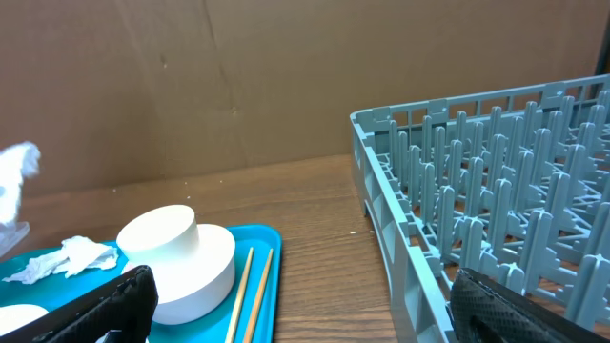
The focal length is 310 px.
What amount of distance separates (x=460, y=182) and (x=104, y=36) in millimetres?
621

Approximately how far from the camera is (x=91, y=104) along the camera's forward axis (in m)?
0.590

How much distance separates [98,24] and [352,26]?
0.436 m

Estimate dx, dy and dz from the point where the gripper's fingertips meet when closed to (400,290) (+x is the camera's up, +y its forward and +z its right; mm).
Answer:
(-60, 148, 78)

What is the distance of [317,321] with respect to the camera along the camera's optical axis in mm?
291

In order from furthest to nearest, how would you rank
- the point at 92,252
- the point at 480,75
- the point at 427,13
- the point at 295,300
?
the point at 480,75 > the point at 427,13 > the point at 92,252 > the point at 295,300

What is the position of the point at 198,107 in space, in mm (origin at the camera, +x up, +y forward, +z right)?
(121, 590, -198)

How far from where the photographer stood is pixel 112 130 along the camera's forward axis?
24.16 inches

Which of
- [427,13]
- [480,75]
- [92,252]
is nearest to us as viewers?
[92,252]

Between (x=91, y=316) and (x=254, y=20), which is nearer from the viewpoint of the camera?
(x=91, y=316)

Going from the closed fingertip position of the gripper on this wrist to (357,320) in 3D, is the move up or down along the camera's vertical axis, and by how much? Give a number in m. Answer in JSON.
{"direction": "down", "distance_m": 0.105}

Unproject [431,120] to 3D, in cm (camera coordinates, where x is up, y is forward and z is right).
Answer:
(8.2, 50.5, 21.1)

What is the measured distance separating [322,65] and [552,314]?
21.16 inches

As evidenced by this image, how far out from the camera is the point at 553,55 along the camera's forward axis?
54.4cm

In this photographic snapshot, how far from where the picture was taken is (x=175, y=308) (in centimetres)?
28.4

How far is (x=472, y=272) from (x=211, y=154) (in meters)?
0.600

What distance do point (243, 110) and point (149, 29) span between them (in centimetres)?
20.9

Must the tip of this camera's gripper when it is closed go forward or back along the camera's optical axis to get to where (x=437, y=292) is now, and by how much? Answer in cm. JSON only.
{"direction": "forward", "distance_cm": 7.6}

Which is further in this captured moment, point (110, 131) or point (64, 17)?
point (110, 131)

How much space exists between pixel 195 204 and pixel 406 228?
1.332 ft

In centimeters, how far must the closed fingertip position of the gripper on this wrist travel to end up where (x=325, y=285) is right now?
25.2

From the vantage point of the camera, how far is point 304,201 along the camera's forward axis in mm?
490

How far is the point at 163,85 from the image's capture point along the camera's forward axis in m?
0.572

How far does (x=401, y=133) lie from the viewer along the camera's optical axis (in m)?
0.491

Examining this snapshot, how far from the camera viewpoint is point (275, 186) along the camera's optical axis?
552 mm

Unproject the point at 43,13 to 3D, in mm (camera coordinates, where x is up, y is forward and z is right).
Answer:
(266, 521, -440)

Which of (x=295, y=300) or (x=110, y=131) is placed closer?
(x=295, y=300)
